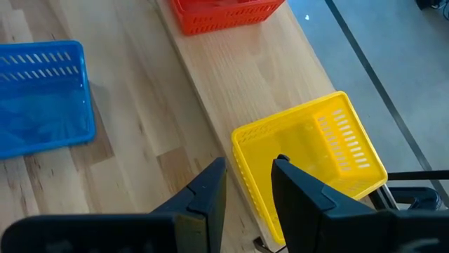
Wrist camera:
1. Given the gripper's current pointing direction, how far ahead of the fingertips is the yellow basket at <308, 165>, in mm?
167 mm
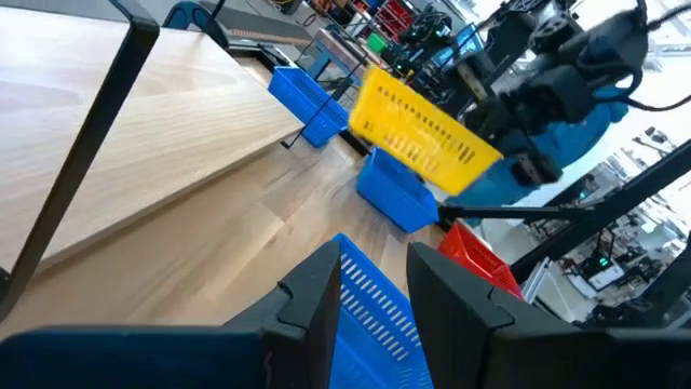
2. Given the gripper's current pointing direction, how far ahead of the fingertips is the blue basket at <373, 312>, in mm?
198 mm
